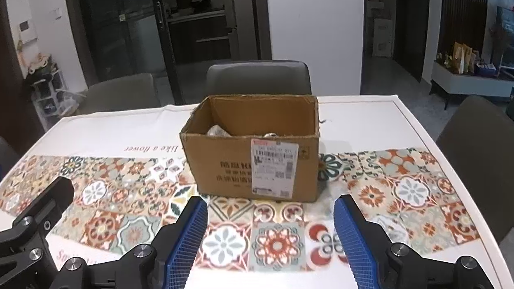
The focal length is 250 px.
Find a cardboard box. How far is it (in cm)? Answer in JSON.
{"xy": [225, 166], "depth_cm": 42.6}
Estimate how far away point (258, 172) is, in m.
0.42
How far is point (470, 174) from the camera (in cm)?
46.0
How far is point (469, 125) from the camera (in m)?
0.51
